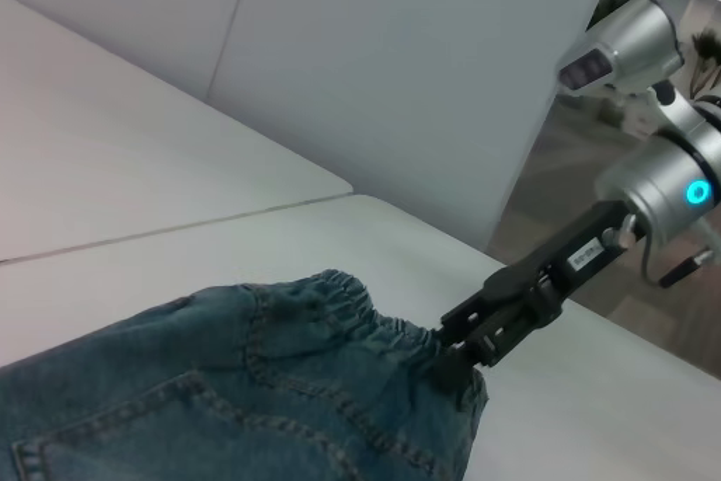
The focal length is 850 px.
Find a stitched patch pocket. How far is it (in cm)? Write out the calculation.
Location: (173, 462)
Edge pixels: (14, 453), (342, 453)
Size in the image = 342 - 14 = 328 px
Physical size ≈ 13.8 cm
Distance from the camera = focal length · physical size / size in the image = 850 · 13.8 / 328 = 35.8 cm
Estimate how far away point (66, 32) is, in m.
1.040
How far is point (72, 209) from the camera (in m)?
0.597
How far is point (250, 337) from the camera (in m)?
0.450
